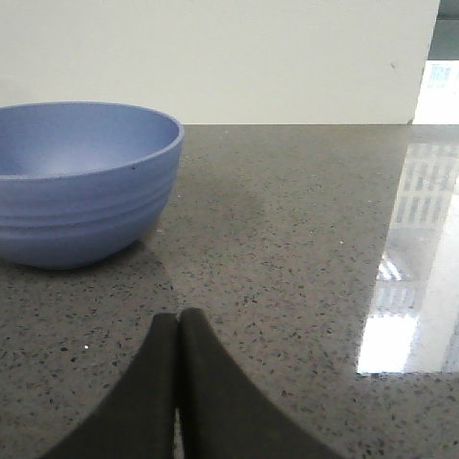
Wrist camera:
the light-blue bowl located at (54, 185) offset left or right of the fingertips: left by 5.5 centimetres
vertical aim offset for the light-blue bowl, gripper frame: up by 1.2 centimetres
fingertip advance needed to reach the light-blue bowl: 10.3 centimetres
